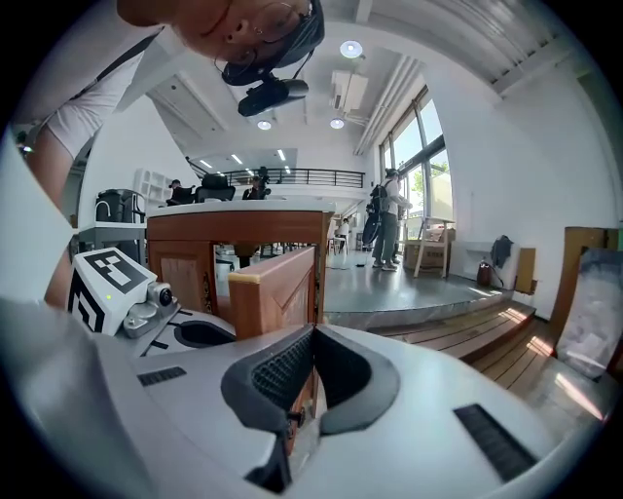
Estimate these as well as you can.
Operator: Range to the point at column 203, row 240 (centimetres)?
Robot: Approx. 34.8 centimetres.
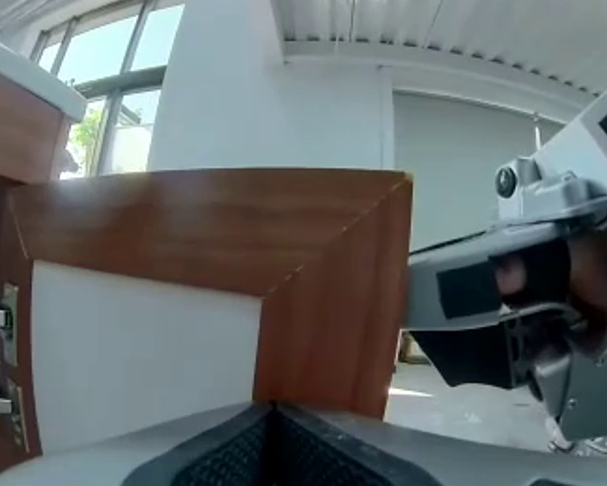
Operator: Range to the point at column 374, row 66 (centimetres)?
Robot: Approx. 292.2 centimetres.
